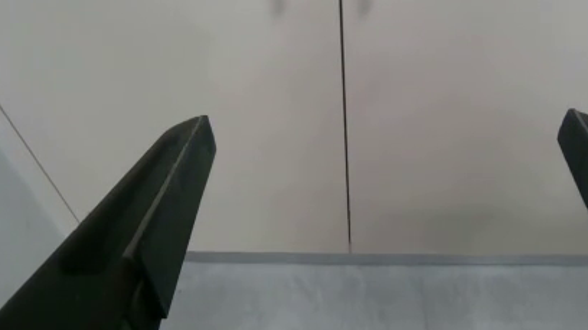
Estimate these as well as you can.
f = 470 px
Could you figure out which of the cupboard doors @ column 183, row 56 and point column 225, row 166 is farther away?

Point column 225, row 166.

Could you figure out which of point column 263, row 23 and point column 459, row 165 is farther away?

Point column 459, row 165.

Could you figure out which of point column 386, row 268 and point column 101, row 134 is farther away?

Point column 386, row 268.

